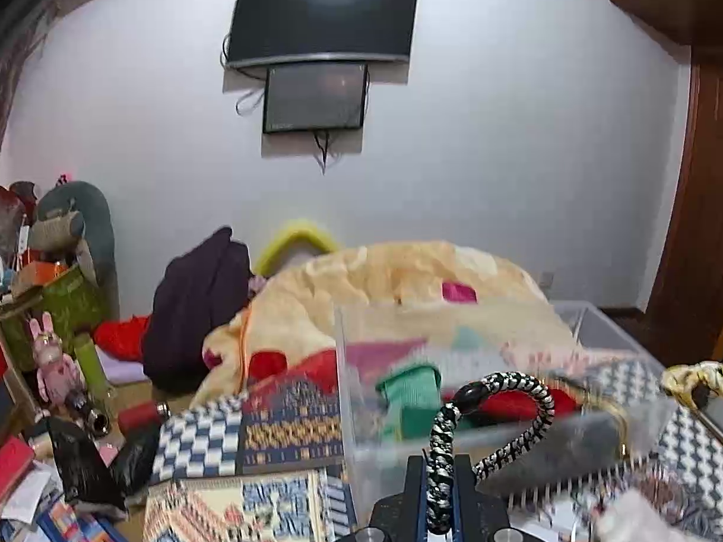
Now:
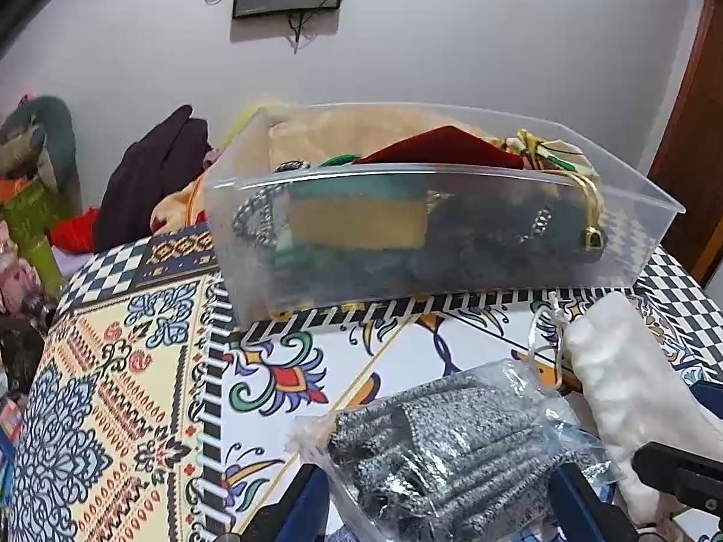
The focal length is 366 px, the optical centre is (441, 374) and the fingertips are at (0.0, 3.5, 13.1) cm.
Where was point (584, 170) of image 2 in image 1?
[620, 407]
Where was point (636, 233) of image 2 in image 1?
[653, 413]
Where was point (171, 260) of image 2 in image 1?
[272, 450]
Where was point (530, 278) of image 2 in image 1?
[569, 467]
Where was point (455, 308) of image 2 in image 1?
[517, 505]
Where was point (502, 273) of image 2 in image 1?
[549, 467]
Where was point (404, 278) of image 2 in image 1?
[479, 481]
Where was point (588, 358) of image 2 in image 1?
out of view
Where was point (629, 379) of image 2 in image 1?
out of view
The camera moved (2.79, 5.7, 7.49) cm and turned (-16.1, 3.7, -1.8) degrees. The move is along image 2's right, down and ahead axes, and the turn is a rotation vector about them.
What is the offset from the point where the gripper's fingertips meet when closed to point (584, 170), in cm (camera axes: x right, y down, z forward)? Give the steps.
In image 1: (620, 407)
Lens distortion: too large to triangulate
Depth ≈ 16.3 cm
Right of the camera ≈ 7.7 cm
Down from the camera ≈ -11.0 cm
From the fingertips = (right, down, depth) − fingertips = (7.7, -11.0, 16.3) − (0.0, 3.5, 13.1) = (7.7, -14.5, 3.2) cm
Would closing now pinch that exact spot? no
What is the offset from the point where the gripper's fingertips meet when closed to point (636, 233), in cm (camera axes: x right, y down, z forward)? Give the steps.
In image 1: (653, 413)
Lens distortion: too large to triangulate
Depth ≈ 18.5 cm
Right of the camera ≈ 11.7 cm
Down from the camera ≈ -8.4 cm
From the fingertips = (right, down, depth) − fingertips = (11.7, -8.4, 18.5) − (0.0, 3.5, 13.1) = (11.7, -11.9, 5.4) cm
Would closing now pinch that exact spot? no
